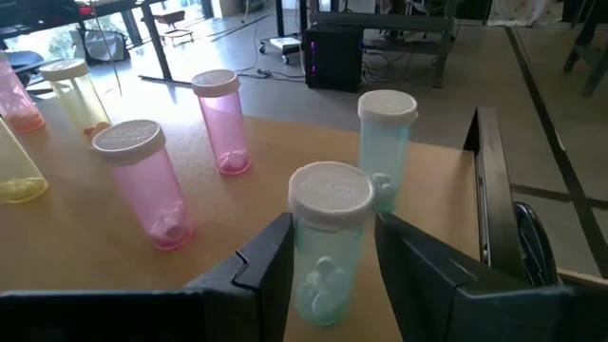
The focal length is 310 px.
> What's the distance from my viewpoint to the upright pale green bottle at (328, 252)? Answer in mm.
99 millimeters.
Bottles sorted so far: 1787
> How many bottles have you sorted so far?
1787 bottles
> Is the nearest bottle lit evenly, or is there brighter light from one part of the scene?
The light is uneven, with bright daylight coming from the windows at the upper left.
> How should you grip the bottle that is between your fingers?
Close your fingers gently on its sides and keep it upright so that it doesn't tip or get squashed.
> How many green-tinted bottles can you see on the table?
There are two green-tinted bottles.
